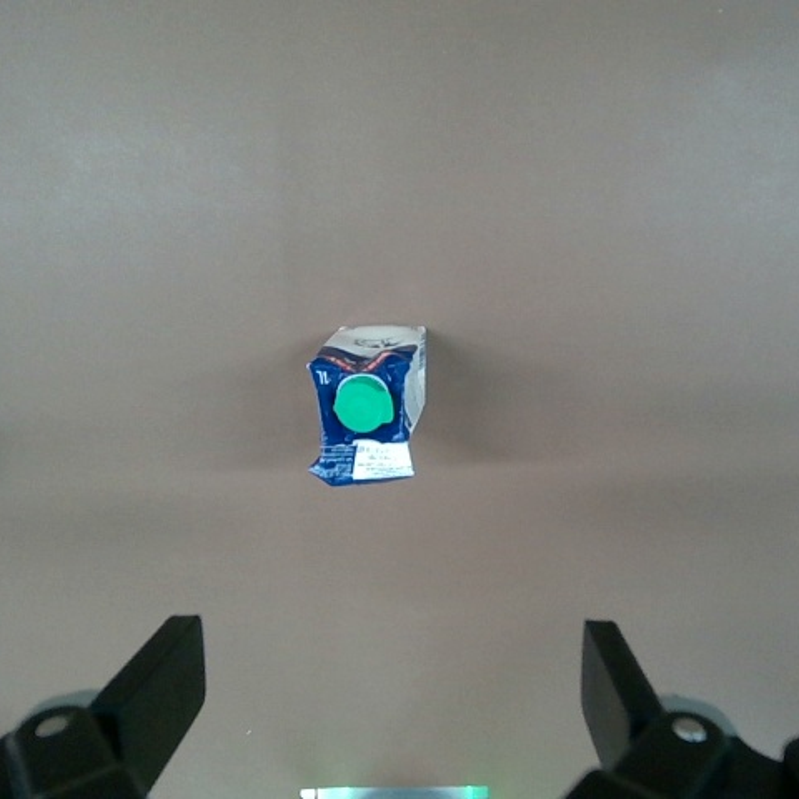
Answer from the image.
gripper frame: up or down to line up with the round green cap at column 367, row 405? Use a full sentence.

In gripper coordinates, pointing straight at the round green cap at column 367, row 405 requires the gripper to move up.

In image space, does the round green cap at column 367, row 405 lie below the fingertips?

No.

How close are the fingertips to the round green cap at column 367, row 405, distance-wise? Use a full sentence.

From the end effector fingertips to the round green cap at column 367, row 405 it is 21.8 cm.

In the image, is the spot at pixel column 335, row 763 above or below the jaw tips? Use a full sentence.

In the image, the spot at pixel column 335, row 763 is below the jaw tips.

